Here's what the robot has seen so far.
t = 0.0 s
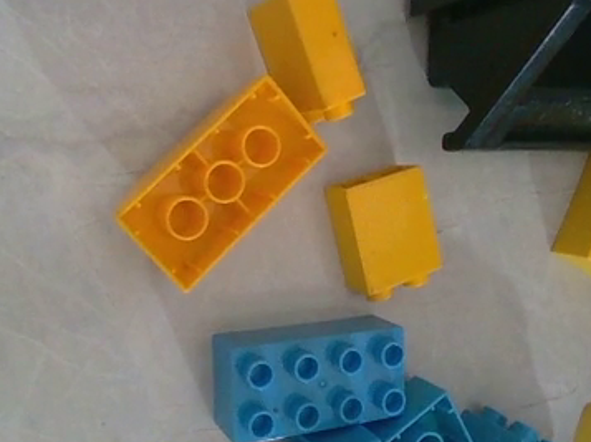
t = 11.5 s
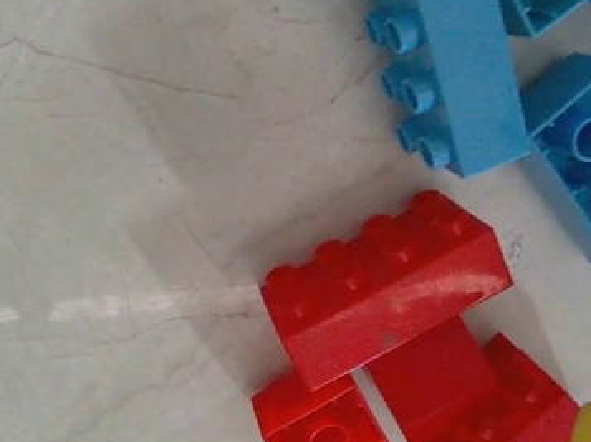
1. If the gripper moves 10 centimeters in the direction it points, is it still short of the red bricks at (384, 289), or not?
no
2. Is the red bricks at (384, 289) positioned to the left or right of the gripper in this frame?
From what I can see, right.
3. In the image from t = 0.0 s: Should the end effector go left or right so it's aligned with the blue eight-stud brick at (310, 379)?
Should be right.
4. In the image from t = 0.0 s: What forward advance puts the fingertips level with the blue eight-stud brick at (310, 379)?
Roughly 9.1 centimeters ahead of the tips.
